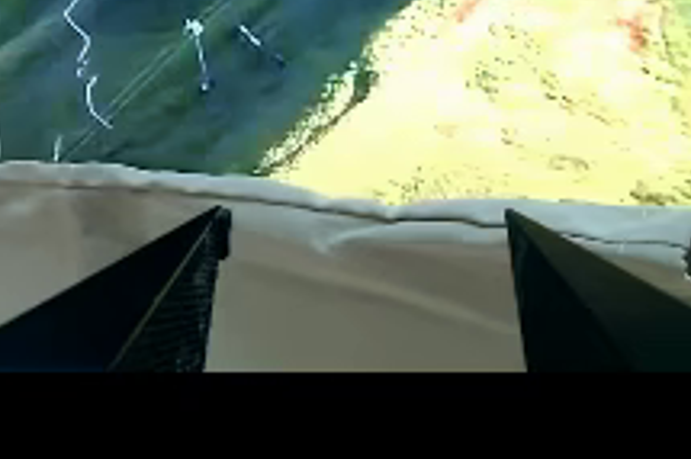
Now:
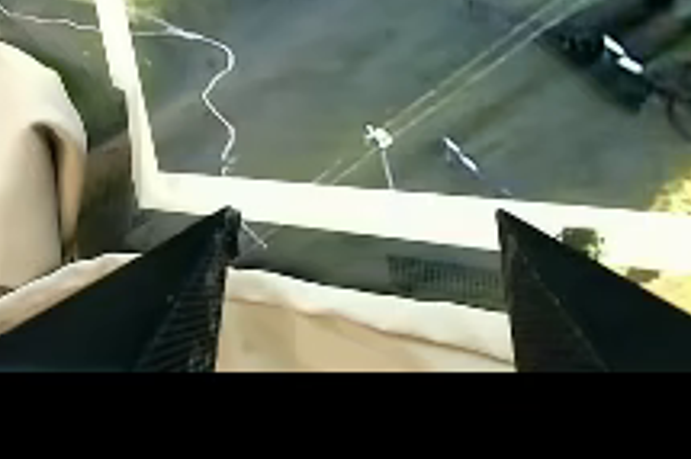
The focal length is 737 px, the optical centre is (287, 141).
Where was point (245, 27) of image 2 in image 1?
out of view
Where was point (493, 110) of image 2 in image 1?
[270, 2]
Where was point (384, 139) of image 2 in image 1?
[197, 28]
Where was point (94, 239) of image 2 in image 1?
out of view
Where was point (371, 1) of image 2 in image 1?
out of view
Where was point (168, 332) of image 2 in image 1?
on the gripper
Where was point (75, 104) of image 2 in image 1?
out of view
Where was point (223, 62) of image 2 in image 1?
out of view
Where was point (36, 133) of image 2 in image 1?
out of view
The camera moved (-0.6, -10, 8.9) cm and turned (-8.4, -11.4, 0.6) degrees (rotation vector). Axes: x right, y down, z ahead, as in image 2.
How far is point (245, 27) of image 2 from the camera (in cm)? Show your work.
Match in image 1: out of view, so can't triangulate
Depth by eye ~ 25.9 cm
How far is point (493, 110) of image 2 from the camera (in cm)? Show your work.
Match in image 1: (270, 2)
Lens distortion: small
Corrected for the turn = (270, 2) rotated by (8.4, 11.4, -0.6) degrees = (418, -118)
Parallax in y = -118 - 110 = -228 px
Pixels from centre = -118 - 141 = -259 px
Depth = (focal length * move down - pixels from centre * move ahead) / parallax = (737 * (-10) - (-259) * 8.9) / (-228) = (-7370 - (-2305.1)) / (-228) = -5064.9 / (-228) = 22.2 cm
